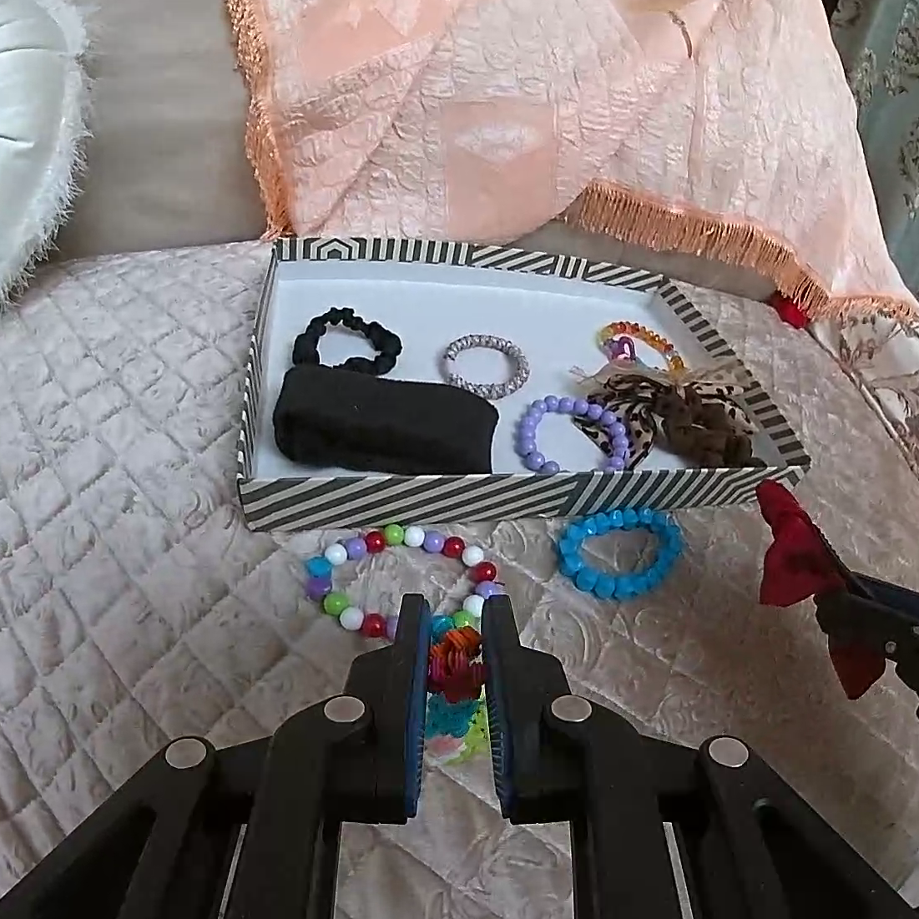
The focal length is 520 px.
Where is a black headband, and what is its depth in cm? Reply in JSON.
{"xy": [380, 433], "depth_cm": 23.2}
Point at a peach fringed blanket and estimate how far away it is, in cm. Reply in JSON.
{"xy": [542, 95], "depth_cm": 35.0}
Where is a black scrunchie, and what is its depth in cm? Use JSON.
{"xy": [346, 341], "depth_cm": 31.0}
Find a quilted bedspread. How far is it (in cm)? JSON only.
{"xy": [42, 571], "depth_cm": 18.0}
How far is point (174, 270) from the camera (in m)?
0.361
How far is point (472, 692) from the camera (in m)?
0.116
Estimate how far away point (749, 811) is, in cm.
5.0
